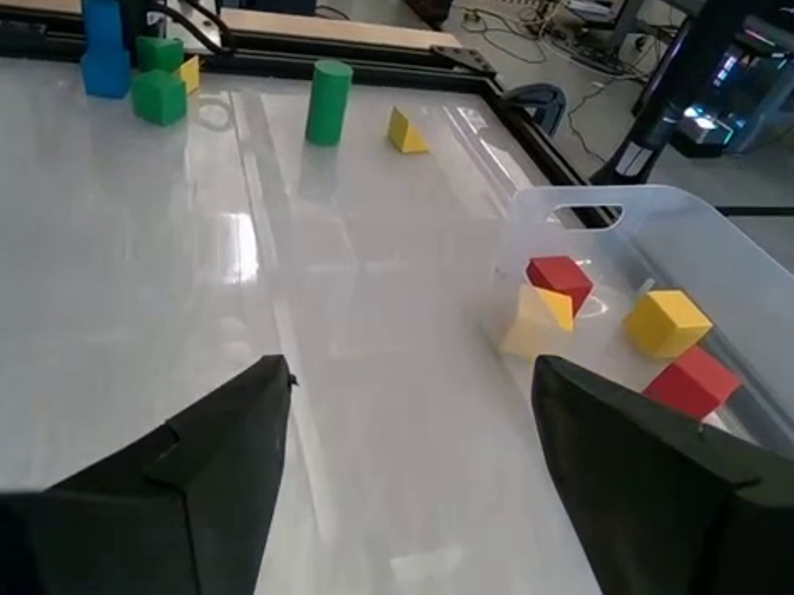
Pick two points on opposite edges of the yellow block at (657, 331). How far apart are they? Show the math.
True span ≈ 4.2 cm
Endpoints: (640, 349), (689, 299)
Span in the image = √((689 - 640)² + (349 - 299)²) = 70 px
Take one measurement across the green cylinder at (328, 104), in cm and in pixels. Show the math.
True span ≈ 6.6 cm
Endpoints: (323, 143), (335, 61)
Span in the image = √((335 - 323)² + (143 - 61)²) = 83 px
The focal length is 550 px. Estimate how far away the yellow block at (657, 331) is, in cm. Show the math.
Distance = focal length × true span / span in the image = 550 × 4.2 / 70 = 33.0 cm
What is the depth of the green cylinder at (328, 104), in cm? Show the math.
Distance = focal length × true span / span in the image = 550 × 6.6 / 83 = 43.7 cm
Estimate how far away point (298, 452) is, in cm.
25.9
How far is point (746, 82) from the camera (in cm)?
263.5
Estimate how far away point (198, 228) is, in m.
0.36
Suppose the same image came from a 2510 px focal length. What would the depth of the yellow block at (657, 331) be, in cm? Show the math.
Distance = focal length × true span / span in the image = 2510 × 4.2 / 70 = 150.6 cm
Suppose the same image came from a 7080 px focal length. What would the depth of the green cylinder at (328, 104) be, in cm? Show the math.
Distance = focal length × true span / span in the image = 7080 × 6.6 / 83 = 563.0 cm
